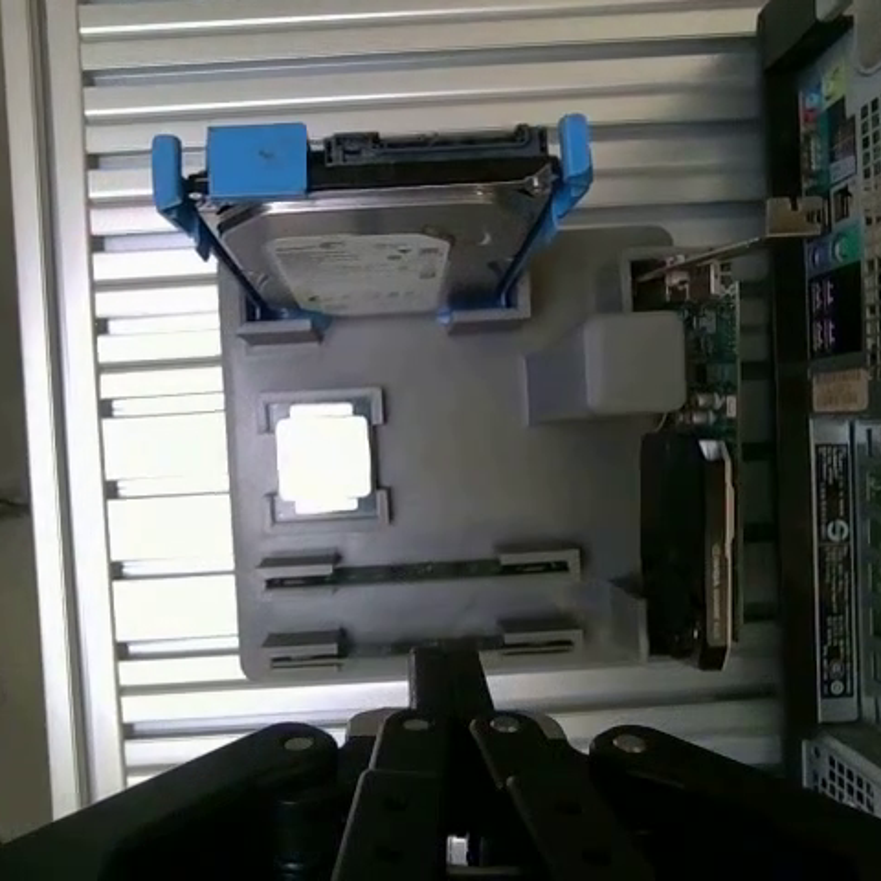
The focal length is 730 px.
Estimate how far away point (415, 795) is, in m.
0.085
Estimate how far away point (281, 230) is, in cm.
21.4
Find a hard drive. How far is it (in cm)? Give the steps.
Position in the image: (360, 224)
Edge pixels: (178, 225), (561, 216)
Size in pixels = sqrt((561 - 178)^2 + (225 - 216)^2) = 383 px
True size: about 11.2 cm
Depth = focal length * true size / size in pixels = 730 * 11.2 / 383 = 21.3 cm
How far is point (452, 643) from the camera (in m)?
0.344
